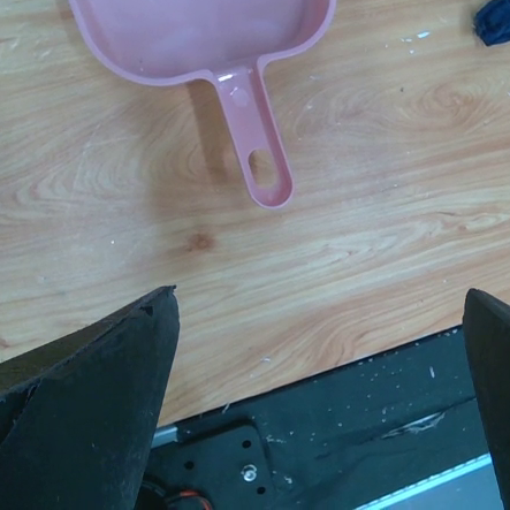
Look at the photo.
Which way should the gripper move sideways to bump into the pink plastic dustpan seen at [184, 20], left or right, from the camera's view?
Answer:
Left.
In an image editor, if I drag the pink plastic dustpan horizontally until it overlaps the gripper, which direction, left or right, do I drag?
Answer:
Right.
